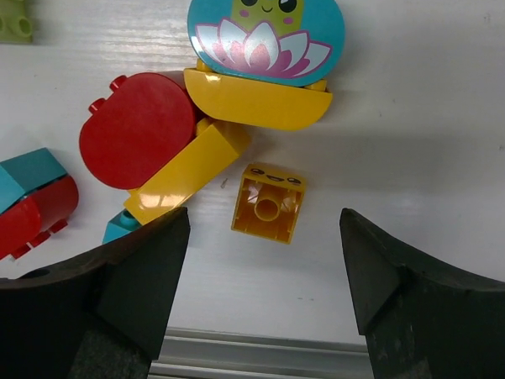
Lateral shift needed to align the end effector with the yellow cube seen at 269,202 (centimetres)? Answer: Right: 0.2 cm.
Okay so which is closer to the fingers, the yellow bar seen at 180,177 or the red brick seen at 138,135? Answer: The yellow bar.
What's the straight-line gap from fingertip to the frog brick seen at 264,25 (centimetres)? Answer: 8.0 cm.
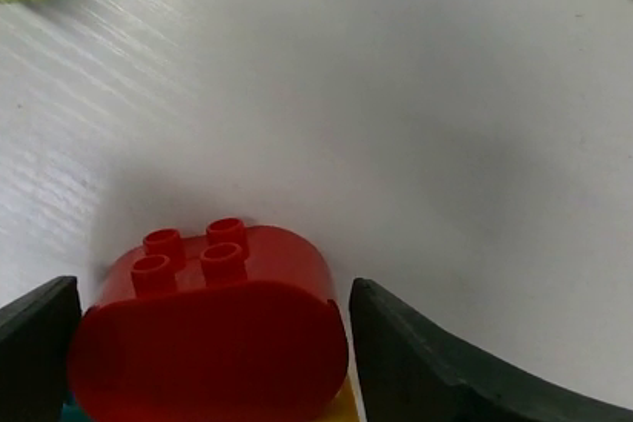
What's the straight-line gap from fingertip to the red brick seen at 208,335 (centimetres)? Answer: 2.9 cm.
